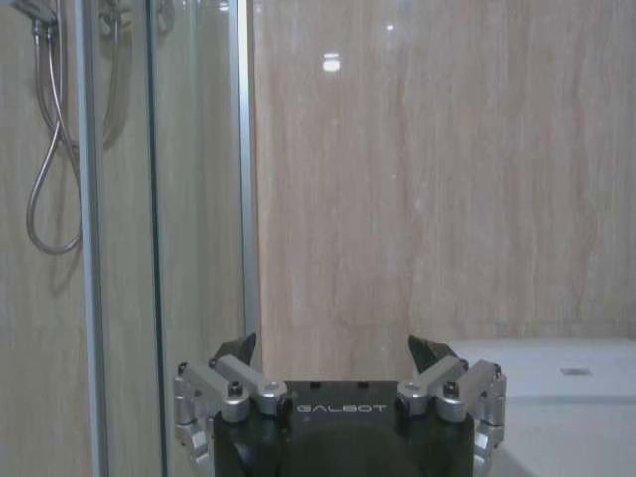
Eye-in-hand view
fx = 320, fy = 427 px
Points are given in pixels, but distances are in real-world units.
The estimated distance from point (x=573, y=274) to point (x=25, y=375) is 133.8 centimetres.
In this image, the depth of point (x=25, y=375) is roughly 80.2 centimetres.
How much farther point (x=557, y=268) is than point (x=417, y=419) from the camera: 61.3 centimetres.
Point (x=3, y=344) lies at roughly 80.7 centimetres from the camera.
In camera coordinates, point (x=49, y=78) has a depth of 77.9 centimetres.
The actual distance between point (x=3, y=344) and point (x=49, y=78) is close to 51.1 centimetres.
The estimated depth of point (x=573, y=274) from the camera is 73.7 centimetres.
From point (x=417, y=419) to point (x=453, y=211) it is 69.0 centimetres.
